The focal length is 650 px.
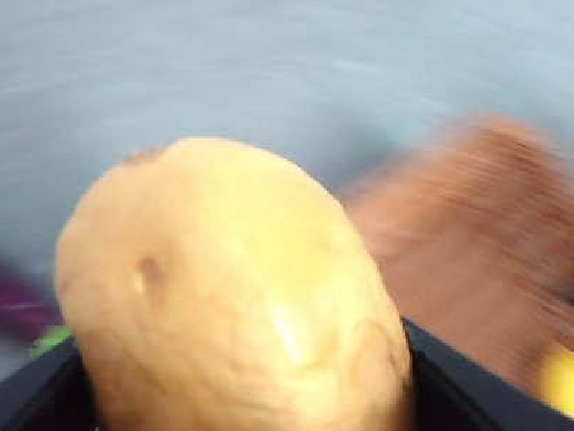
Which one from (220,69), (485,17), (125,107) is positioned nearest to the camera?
(125,107)

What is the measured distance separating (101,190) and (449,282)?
1.240 feet

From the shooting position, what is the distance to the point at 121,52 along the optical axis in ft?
1.781

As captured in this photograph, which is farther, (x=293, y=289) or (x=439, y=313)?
(x=439, y=313)

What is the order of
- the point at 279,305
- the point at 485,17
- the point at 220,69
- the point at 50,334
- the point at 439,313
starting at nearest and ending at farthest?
the point at 279,305, the point at 50,334, the point at 439,313, the point at 220,69, the point at 485,17

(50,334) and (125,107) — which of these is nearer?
(50,334)

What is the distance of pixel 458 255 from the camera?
463 millimetres

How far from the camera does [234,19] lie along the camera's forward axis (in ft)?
1.942

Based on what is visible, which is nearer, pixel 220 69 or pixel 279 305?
pixel 279 305

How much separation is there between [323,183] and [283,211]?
16.83 inches

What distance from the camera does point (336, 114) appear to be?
1.849 ft

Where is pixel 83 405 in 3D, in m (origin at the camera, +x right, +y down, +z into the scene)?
(-0.036, 0.033, 0.113)

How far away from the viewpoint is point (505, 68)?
644 millimetres

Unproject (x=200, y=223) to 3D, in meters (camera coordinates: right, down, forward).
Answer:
(-0.012, 0.001, 0.091)

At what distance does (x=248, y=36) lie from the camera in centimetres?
58.6

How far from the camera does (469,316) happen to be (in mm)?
444

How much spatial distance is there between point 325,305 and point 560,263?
16.23 inches

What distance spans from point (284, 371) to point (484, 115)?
1.839 ft

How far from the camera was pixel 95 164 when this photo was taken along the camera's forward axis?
48.6cm

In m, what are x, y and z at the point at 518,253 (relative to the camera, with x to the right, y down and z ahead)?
(0.162, 0.027, 0.468)

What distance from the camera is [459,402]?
0.100 metres

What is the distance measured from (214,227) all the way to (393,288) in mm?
365

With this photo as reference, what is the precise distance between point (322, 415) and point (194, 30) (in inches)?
20.82
